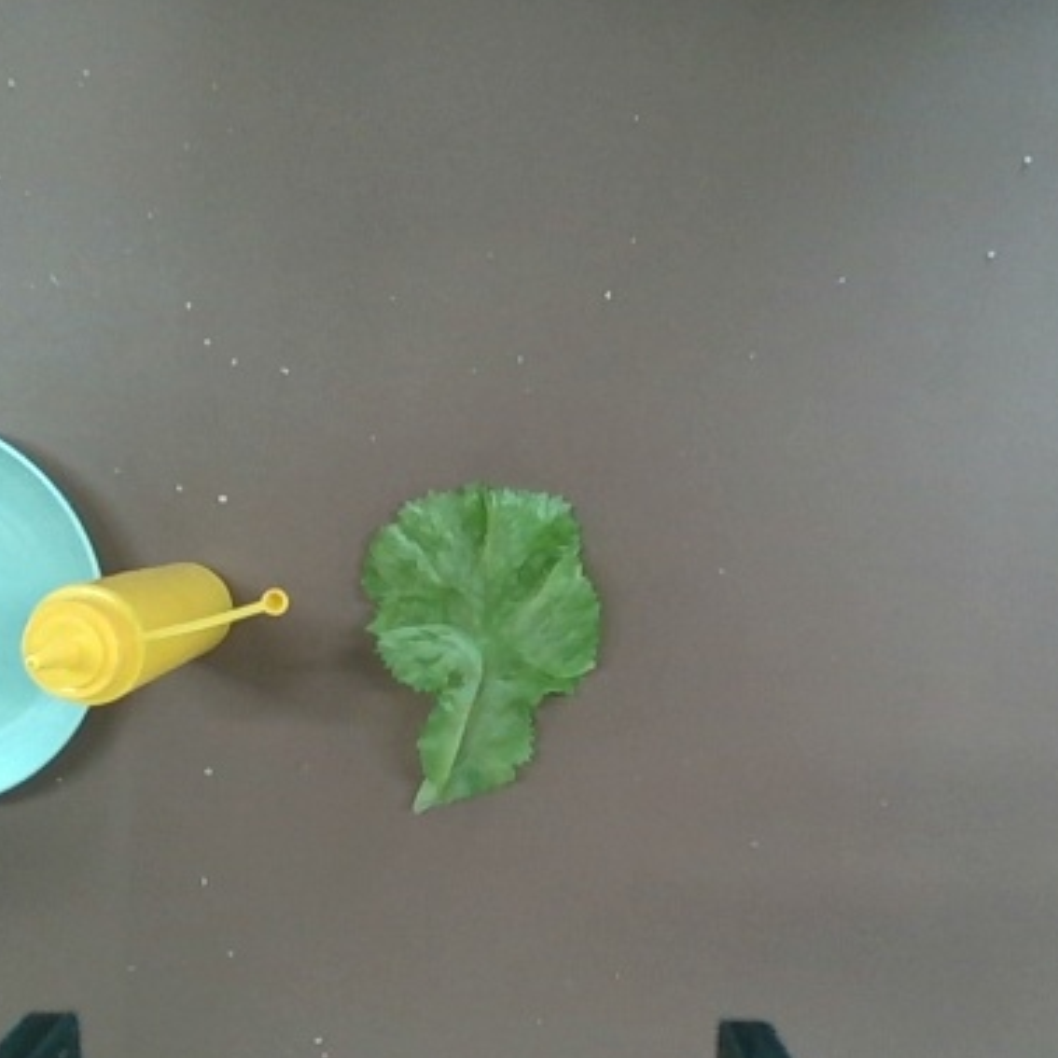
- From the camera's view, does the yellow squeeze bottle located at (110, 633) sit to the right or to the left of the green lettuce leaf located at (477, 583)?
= left
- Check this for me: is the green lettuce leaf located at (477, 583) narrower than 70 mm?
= No.
